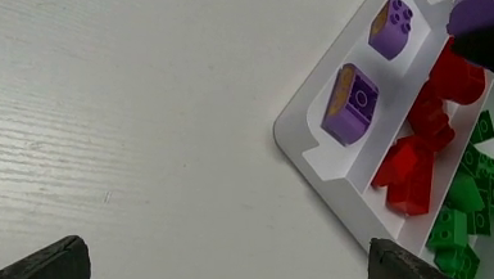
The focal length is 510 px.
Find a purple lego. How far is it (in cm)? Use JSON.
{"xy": [349, 113], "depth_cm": 40.1}
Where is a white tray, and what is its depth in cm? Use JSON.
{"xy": [300, 136], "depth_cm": 35.7}
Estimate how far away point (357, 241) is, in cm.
41.4
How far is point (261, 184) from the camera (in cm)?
36.6
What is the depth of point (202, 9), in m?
0.355
